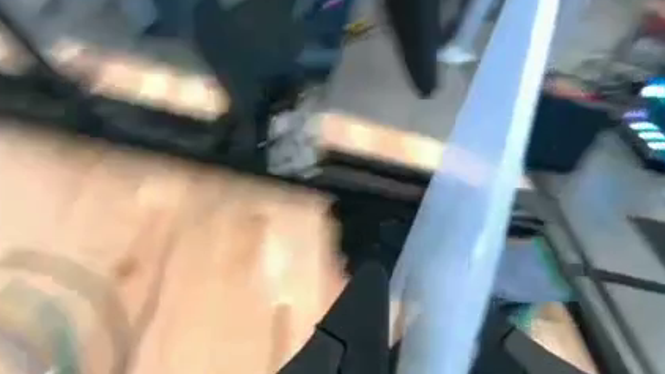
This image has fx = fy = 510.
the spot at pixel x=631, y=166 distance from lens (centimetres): 317
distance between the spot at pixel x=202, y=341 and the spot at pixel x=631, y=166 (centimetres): 345
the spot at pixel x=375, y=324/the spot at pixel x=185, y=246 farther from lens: spot at pixel x=185, y=246
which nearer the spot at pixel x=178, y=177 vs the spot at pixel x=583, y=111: spot at pixel x=178, y=177
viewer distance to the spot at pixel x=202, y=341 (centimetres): 37
